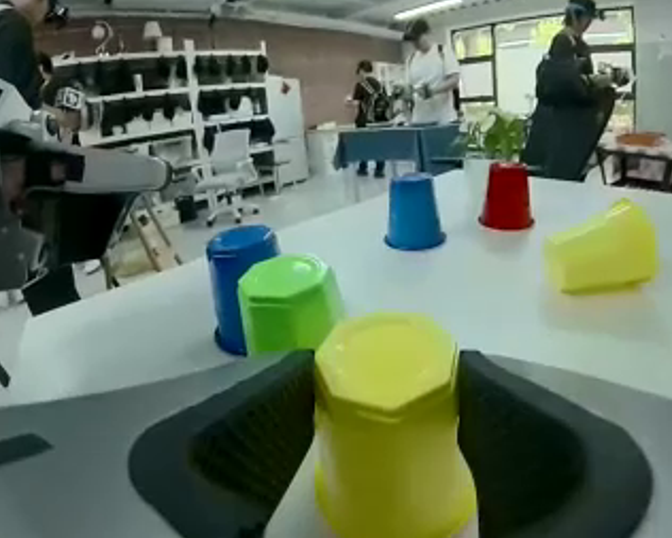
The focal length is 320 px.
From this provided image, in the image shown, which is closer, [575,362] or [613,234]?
[575,362]

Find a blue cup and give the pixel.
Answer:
(228, 260)

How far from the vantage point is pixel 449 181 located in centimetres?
60.5

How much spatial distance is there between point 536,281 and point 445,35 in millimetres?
6333

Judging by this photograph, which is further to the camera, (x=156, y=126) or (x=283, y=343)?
(x=156, y=126)

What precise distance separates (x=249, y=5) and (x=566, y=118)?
4.430 metres

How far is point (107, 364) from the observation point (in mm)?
234

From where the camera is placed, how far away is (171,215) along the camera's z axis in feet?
11.266

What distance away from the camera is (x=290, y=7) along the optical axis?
3815 mm

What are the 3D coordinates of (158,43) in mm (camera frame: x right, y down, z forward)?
(-2096, -2375, 2860)

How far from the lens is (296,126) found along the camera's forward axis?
4.211m

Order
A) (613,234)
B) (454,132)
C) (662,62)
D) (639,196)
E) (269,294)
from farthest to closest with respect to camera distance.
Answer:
1. (662,62)
2. (454,132)
3. (639,196)
4. (613,234)
5. (269,294)

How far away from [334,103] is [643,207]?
5.100 meters

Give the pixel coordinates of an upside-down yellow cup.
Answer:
[390, 458]

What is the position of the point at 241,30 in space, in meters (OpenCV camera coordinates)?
(-1.409, -3.139, 3.584)

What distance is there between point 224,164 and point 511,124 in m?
3.311

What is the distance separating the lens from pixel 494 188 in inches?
13.84

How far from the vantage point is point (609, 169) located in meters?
1.921

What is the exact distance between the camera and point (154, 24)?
9.000 ft

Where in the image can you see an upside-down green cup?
(294, 305)
